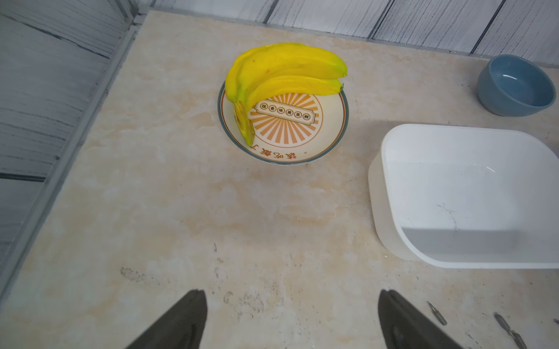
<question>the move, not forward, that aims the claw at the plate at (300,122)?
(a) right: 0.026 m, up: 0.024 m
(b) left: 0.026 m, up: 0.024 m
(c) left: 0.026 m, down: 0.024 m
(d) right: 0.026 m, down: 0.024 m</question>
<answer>(a) right: 0.026 m, up: 0.024 m</answer>
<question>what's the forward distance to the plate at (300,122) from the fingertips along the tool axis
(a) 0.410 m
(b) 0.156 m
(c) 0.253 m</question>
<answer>(c) 0.253 m</answer>
